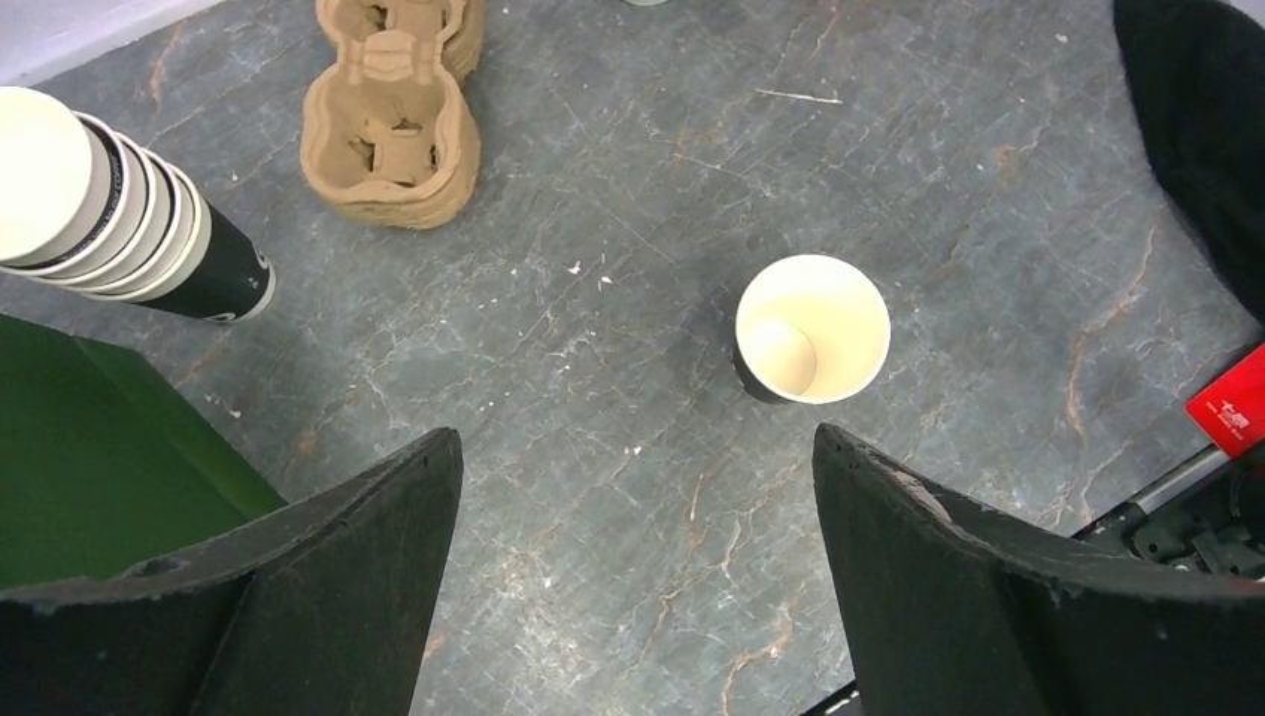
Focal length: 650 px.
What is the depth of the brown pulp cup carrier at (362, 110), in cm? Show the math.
True size ≈ 10.9 cm
Edge pixels: (304, 109), (470, 114)
Size in the image = √((470 - 304)² + (114 - 109)²) = 166 px
Distance from the camera = focal length × true size / size in the image = 650 × 10.9 / 166 = 42.7 cm
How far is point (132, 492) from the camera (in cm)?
32.7
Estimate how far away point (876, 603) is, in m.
0.109
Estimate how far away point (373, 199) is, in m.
0.409
